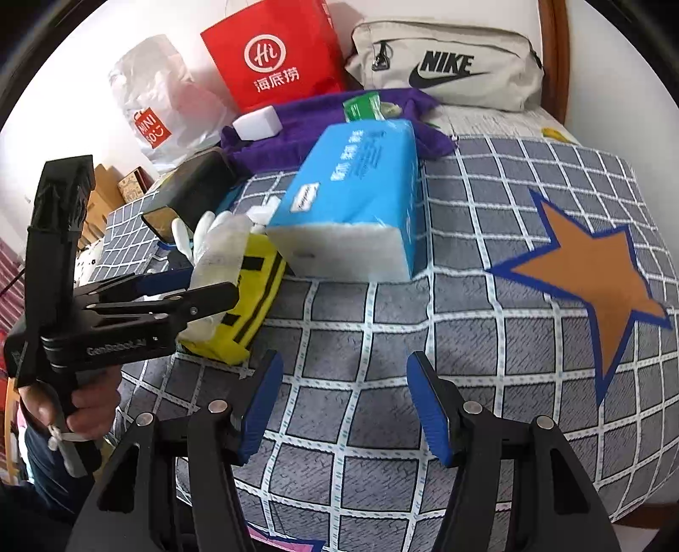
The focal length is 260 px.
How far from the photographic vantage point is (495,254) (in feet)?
0.550

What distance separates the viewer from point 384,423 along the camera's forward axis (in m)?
0.122

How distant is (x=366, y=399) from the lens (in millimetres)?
135

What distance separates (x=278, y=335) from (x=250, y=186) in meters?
0.218

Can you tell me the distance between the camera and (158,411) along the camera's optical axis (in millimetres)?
163

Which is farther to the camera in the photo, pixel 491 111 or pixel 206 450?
pixel 491 111

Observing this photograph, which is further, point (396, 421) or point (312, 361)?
point (312, 361)

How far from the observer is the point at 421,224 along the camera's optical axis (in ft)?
0.649

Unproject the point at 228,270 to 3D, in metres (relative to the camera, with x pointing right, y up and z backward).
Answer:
(-0.085, 0.013, -0.176)

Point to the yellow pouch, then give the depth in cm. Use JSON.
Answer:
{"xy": [250, 297], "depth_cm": 17.8}

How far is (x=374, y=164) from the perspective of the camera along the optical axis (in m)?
0.164

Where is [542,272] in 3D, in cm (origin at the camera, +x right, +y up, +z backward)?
(14.2, 1.2, -14.8)

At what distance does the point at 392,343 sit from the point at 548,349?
0.326 feet

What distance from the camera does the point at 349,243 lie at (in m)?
0.154

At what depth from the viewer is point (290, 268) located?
0.676 ft

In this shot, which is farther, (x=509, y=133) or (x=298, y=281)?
(x=509, y=133)

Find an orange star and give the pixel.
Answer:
(594, 276)

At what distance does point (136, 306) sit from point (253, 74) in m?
0.502

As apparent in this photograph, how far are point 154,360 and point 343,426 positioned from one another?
192 mm
